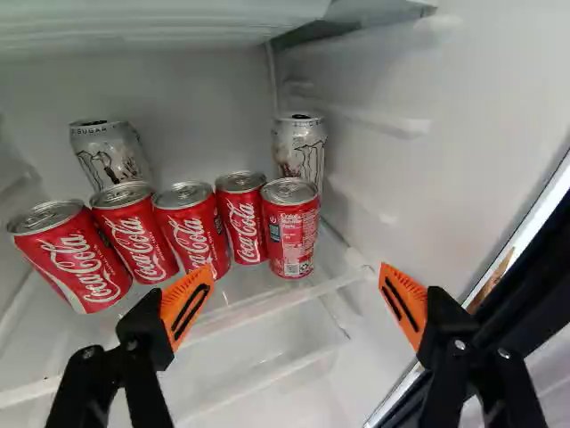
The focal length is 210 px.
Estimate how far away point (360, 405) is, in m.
0.380
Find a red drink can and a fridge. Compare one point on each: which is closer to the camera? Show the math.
Red drink can: pixel (289, 198), depth ~ 19.7 cm
Fridge: pixel (440, 95), depth ~ 14.1 cm
Depths: 14.1 < 19.7
Answer: fridge
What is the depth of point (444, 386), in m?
0.087
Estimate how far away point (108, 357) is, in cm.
10.3
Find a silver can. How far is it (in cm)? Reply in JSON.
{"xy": [108, 147], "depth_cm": 21.9}
